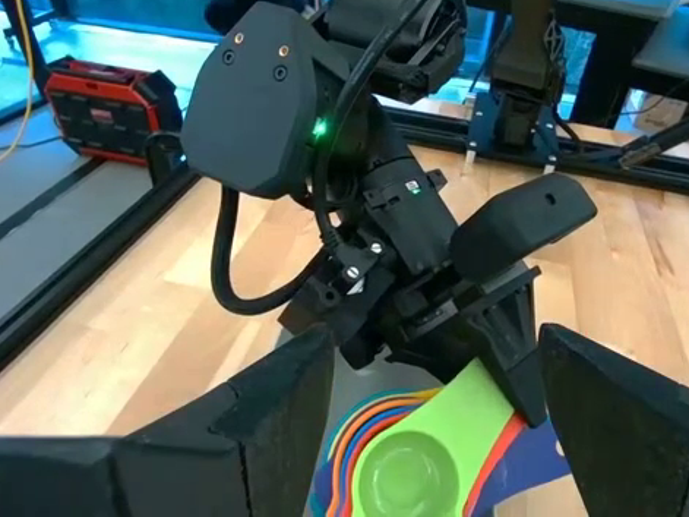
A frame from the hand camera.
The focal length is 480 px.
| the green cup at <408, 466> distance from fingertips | 146 mm. |
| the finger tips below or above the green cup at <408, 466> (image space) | Above. |
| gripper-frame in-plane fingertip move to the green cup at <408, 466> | 2 mm to the left, 119 mm down. |
